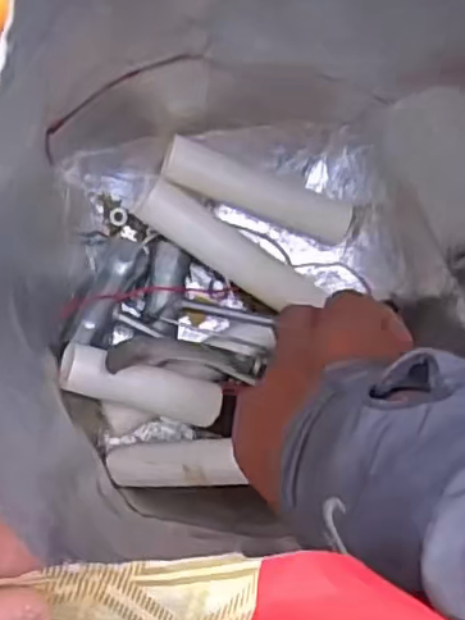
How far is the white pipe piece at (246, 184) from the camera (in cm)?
43.4
